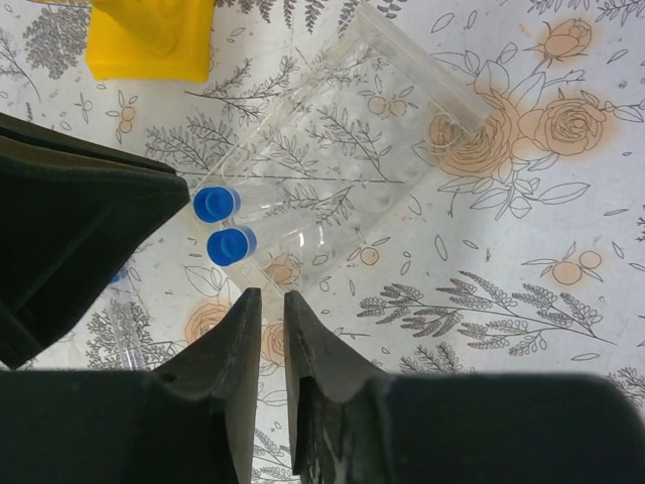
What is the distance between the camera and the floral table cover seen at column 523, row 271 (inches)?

Looks like 8 inches.

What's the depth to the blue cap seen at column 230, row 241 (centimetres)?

It's 16 centimetres away.

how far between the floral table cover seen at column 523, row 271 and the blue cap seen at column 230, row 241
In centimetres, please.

Roughly 14 centimetres in a straight line.

